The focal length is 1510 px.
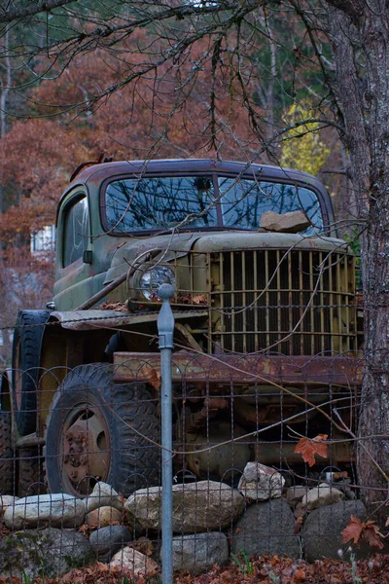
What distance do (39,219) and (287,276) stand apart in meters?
27.6

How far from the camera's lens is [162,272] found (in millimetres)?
10053

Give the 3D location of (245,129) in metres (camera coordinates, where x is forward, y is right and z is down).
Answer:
(34.46, 1.16, -3.69)

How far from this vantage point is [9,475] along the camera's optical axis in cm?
1265

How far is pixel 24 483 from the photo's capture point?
13.1m

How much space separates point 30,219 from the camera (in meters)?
37.3

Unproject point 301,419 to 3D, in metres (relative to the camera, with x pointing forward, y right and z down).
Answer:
(9.75, 0.69, 0.82)

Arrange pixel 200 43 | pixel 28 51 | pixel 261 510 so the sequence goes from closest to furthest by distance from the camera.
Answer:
pixel 261 510, pixel 28 51, pixel 200 43

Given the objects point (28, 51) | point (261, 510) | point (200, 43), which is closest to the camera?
point (261, 510)

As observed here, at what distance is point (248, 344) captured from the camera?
9746 mm

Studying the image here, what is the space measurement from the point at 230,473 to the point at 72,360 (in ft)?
7.63

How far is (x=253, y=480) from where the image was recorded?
8.60m

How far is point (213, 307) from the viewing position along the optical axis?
976 centimetres

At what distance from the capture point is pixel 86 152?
37.1 m

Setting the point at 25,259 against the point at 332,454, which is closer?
the point at 332,454

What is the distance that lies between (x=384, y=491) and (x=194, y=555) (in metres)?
1.07

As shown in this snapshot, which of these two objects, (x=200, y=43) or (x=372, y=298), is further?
(x=200, y=43)

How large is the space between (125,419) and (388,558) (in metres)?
2.15

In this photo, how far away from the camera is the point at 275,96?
38.4 meters

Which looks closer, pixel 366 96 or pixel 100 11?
pixel 366 96

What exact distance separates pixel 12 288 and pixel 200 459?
2499cm

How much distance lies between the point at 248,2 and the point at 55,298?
4905 millimetres

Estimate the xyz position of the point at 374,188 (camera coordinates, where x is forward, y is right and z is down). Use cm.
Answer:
(844, 101, -58)
